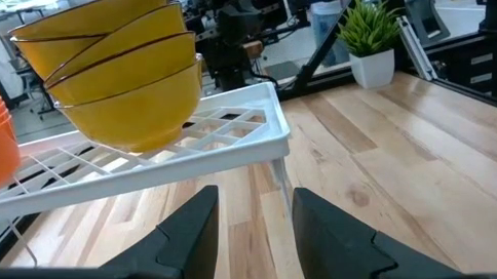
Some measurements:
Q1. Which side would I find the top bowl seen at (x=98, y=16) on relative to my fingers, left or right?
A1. left

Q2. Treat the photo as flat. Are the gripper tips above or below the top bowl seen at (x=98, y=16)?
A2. below

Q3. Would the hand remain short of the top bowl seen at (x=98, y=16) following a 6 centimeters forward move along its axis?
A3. yes

